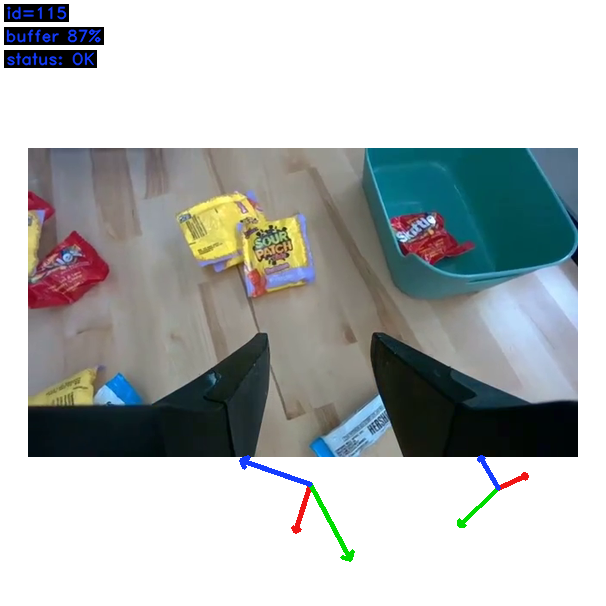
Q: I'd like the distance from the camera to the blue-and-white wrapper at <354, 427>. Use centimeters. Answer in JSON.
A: {"answer_cm": 23.1}
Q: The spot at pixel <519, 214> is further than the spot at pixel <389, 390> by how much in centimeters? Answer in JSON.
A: {"answer_cm": 18.4}
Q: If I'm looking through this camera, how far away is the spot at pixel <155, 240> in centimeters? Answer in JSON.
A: {"answer_cm": 30.6}
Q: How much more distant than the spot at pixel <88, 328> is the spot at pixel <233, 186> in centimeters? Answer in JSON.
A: {"answer_cm": 6.9}
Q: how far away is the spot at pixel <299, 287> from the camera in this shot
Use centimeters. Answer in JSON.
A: {"answer_cm": 29.2}
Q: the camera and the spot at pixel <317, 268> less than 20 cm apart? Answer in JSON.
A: {"answer": false}
